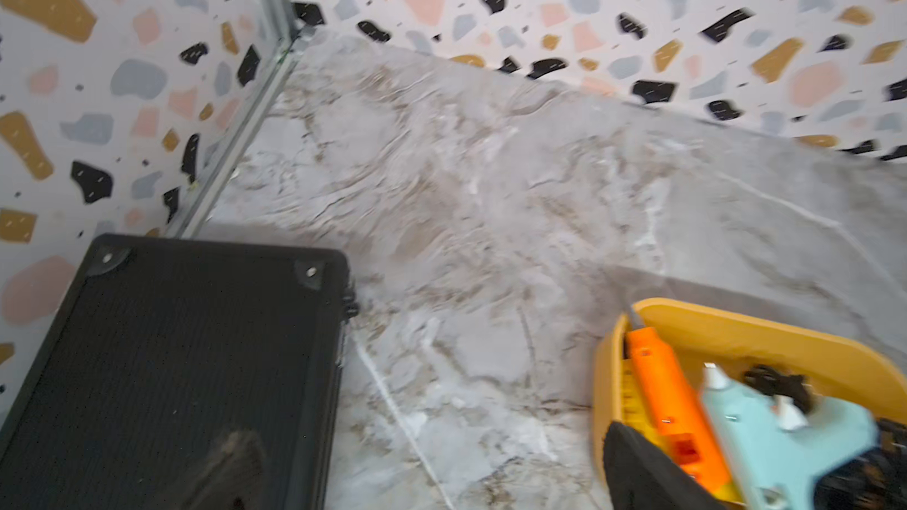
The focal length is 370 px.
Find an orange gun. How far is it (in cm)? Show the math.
Position in the image: (678, 418)
Edges: (653, 419), (696, 399)
Apparent size = √((696 − 653)² + (419 − 399)²) = 47 px
Real size ≈ 3.2 cm
Distance from the camera = focal length × real size ÷ apparent size = 370 × 3.2 ÷ 47 = 25.2 cm
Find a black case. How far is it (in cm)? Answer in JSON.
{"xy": [193, 346], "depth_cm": 26.7}
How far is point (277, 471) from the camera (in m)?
0.238
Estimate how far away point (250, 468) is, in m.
0.090
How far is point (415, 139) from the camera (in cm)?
44.5
